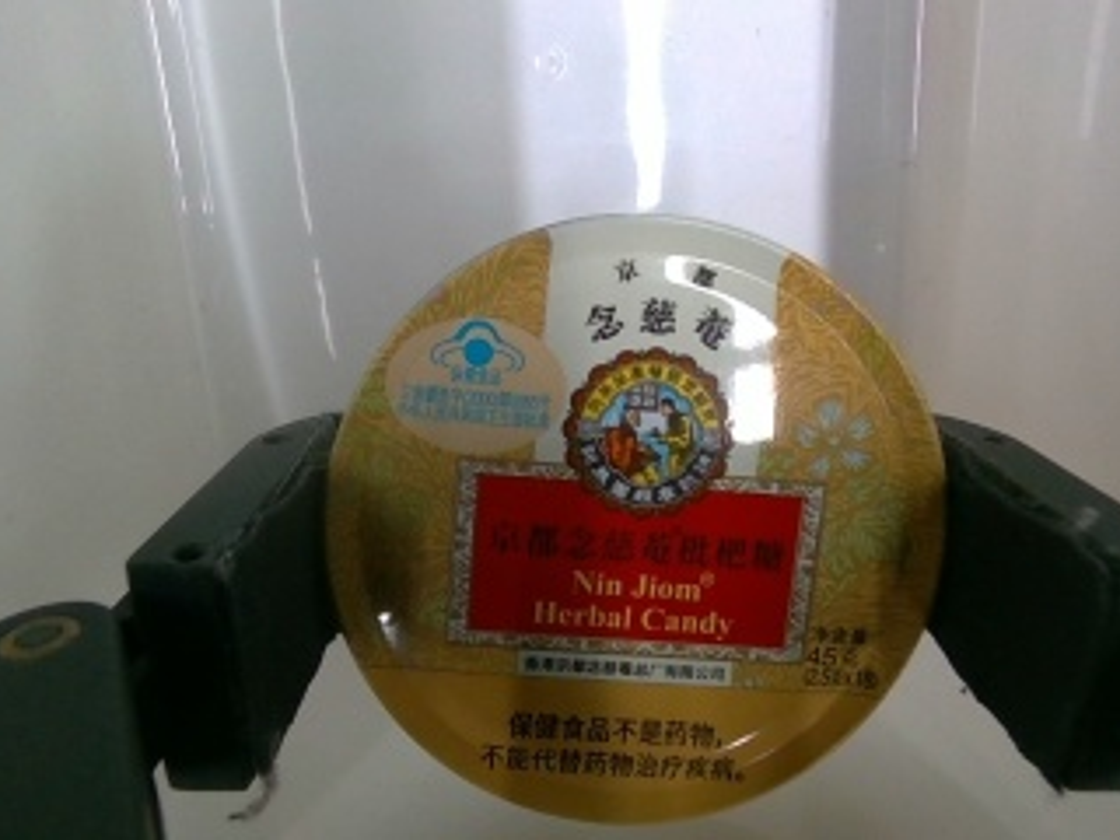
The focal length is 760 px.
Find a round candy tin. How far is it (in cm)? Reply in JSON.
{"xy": [638, 491], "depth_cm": 7.2}
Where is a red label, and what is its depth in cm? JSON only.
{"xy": [586, 568], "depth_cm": 7.3}
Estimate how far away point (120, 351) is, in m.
0.155
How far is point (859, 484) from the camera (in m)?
0.073
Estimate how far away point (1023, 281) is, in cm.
17.0
